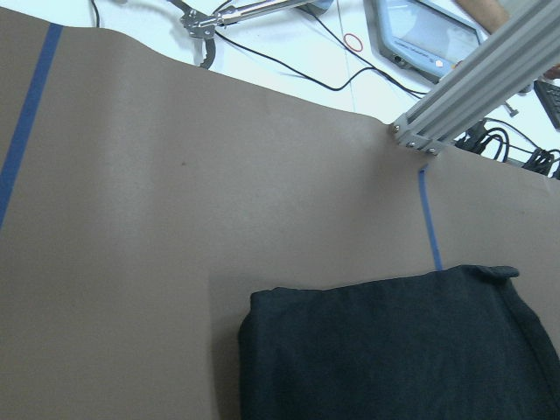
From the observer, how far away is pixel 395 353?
0.356 meters

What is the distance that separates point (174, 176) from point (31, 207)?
106 mm

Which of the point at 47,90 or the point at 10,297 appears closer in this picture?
the point at 10,297

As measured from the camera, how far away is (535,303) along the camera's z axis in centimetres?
48.1

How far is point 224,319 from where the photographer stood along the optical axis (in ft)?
1.009

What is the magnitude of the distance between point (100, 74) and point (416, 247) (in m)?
0.347

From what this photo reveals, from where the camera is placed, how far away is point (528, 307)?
457mm

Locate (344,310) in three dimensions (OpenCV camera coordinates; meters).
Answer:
(0.055, 0.085, 0.353)

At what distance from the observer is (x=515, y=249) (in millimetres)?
506

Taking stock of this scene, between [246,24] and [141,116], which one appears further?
[246,24]

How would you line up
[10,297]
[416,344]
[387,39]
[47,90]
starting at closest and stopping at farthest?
[10,297]
[47,90]
[416,344]
[387,39]

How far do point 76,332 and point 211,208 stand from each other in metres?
0.136

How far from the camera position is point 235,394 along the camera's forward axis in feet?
0.944

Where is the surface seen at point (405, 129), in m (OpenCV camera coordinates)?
(0.145, -0.096, 0.472)

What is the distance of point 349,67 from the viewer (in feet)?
2.313

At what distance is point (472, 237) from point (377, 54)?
432mm

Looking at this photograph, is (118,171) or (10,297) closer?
(10,297)

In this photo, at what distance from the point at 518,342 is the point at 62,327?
429mm

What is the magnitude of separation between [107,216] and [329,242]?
19.4 centimetres

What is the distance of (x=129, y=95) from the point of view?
0.355m

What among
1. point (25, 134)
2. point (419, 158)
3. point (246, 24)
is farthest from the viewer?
point (246, 24)

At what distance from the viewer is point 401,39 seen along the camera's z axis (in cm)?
77.4

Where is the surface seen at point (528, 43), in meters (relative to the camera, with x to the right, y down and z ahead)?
(0.222, -0.151, 0.361)
